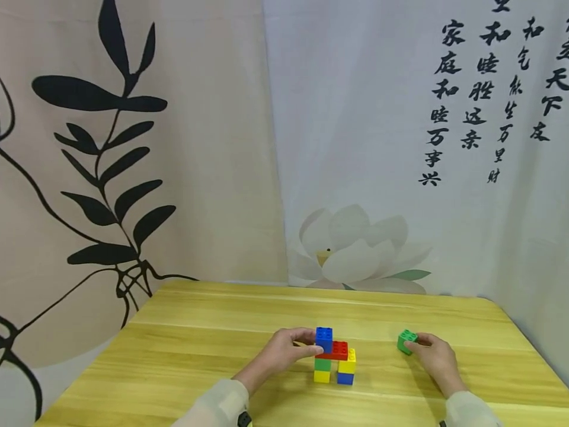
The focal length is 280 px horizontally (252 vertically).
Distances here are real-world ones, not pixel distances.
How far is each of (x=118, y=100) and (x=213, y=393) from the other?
64.4cm

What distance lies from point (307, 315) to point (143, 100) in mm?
689

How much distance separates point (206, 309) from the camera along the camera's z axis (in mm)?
775

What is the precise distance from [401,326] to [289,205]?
439mm

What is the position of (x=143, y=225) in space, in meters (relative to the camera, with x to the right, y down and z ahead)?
(-0.376, 0.035, 0.795)

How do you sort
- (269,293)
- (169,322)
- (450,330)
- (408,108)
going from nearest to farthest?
(408,108)
(450,330)
(169,322)
(269,293)

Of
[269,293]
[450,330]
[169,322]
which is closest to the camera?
[450,330]

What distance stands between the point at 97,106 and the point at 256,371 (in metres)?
0.64

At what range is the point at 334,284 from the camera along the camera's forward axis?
2.767 feet

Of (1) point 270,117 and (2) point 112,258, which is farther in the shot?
(2) point 112,258

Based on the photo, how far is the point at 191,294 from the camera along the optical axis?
2.724 ft

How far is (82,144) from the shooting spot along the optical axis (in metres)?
0.62

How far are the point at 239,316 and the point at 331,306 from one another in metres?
0.25

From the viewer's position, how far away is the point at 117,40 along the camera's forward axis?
0.59 meters

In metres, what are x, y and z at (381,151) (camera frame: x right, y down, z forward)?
(0.226, -0.161, 0.647)

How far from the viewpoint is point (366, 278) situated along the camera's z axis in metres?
0.81

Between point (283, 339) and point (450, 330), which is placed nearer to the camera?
point (283, 339)

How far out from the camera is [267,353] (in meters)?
0.49

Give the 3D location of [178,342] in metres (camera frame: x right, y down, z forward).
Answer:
(-0.241, 0.328, 0.670)

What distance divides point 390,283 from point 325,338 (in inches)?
14.92

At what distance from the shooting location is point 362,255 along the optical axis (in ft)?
2.54

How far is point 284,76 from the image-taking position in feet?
1.93
